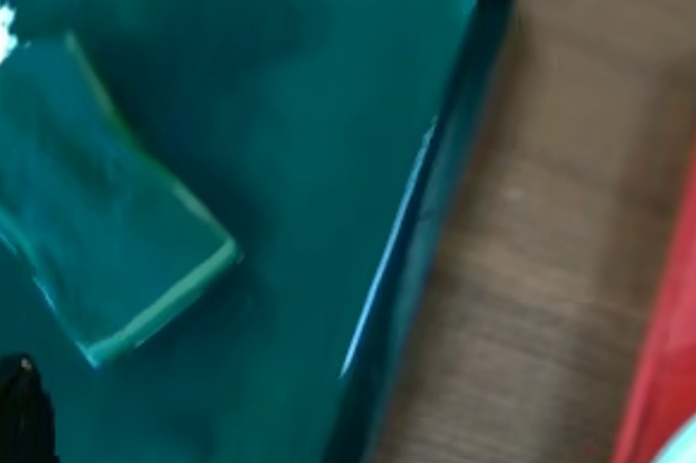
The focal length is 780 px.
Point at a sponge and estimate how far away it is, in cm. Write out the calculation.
Location: (121, 241)
Endpoints: (10, 241), (136, 142)
Apparent size = sqrt((136 - 10)^2 + (241 - 142)^2) = 160 px
Actual size: about 4.5 cm
Depth = focal length * actual size / apparent size = 780 * 4.5 / 160 = 21.9 cm
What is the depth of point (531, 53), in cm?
30.3
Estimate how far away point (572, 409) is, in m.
0.273
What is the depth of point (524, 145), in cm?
29.3
